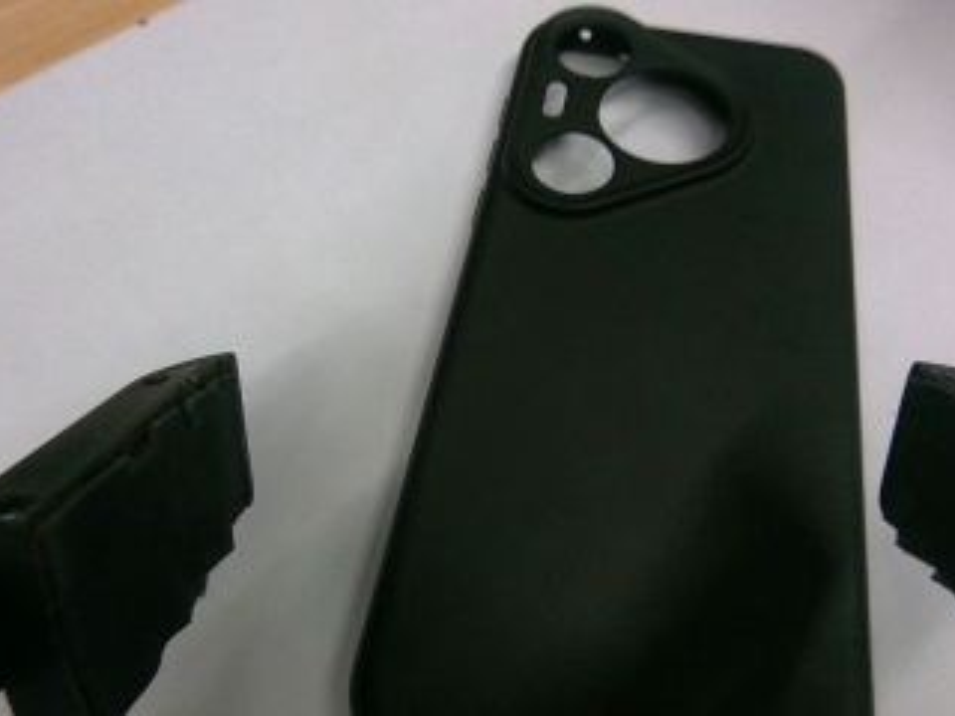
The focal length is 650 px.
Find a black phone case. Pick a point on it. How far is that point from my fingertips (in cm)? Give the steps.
Where the fingertips would meet: at (559, 401), depth ≈ 11.4 cm
Black phone case: at (625, 562), depth ≈ 10.3 cm
Ahead = object depth - fingertip depth = 10.3 - 11.4 = -1.1 cm
Right of the fingertips ≈ 1.0 cm
Down from the fingertips ≈ 2.5 cm
Total distance = √(ahead² + right² + down²) = √((-1.1)² + 1.0² + 2.5²) = 2.9 cm
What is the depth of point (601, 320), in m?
0.121
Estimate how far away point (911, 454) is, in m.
0.085
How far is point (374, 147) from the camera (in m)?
0.155
